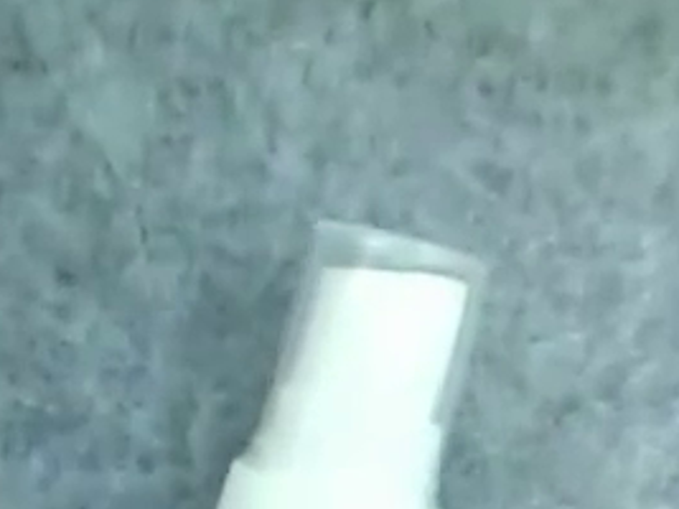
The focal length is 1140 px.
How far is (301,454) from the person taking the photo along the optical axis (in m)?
0.104

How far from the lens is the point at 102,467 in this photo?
0.118 meters

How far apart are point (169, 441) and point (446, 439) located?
0.030 metres

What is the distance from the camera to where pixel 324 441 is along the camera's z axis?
0.103m

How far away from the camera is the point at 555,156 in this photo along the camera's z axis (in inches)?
4.73

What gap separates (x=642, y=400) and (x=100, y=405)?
0.187 feet

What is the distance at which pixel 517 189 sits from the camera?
12.0cm

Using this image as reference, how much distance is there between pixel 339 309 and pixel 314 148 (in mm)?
21

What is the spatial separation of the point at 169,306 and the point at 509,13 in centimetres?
4.6

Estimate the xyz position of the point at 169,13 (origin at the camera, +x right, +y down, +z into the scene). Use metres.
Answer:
(-0.017, -0.024, 0.118)

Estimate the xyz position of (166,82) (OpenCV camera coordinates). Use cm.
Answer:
(-1.8, -1.7, 11.8)

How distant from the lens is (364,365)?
10.4 cm

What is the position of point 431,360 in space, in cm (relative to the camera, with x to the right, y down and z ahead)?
(0.8, 1.0, 10.5)

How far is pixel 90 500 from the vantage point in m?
0.118

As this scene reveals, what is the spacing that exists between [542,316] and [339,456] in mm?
30

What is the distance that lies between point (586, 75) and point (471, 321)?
28 mm

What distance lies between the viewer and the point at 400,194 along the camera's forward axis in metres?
0.119

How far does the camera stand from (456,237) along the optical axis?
12.0 centimetres
